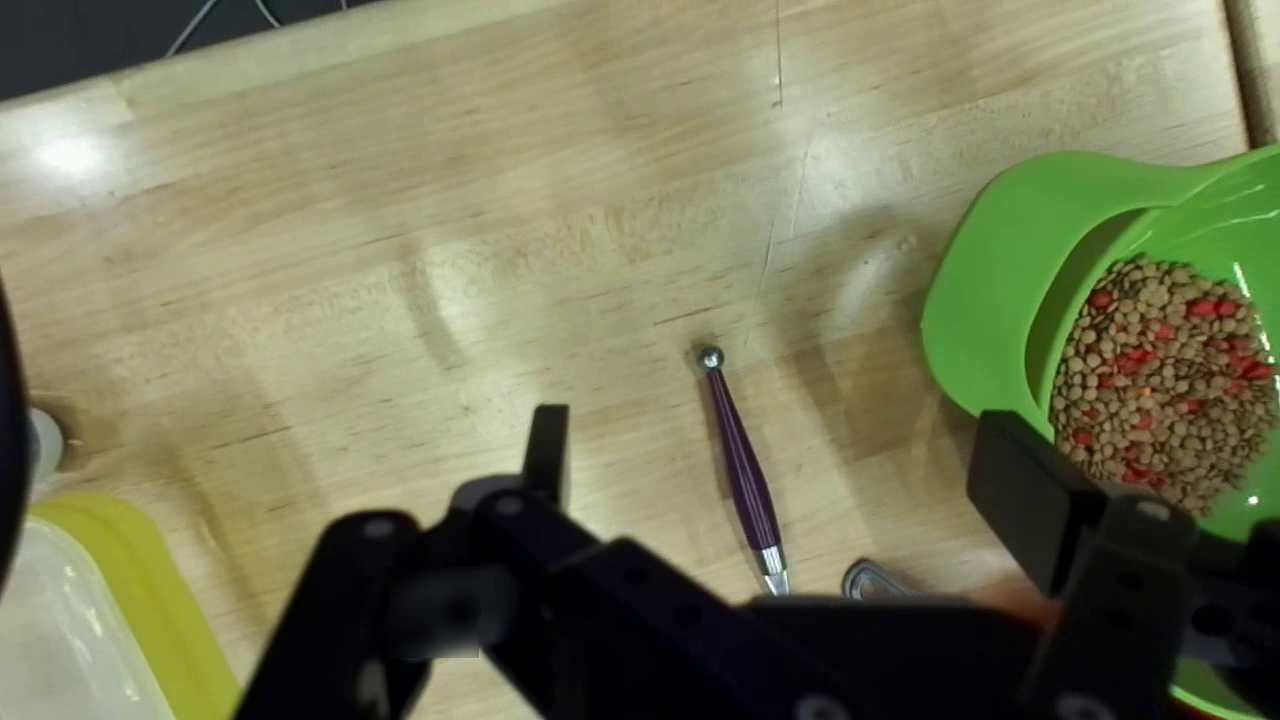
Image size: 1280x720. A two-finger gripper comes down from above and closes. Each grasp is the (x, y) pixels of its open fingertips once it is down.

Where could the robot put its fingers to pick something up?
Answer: [[700, 482], [782, 456]]

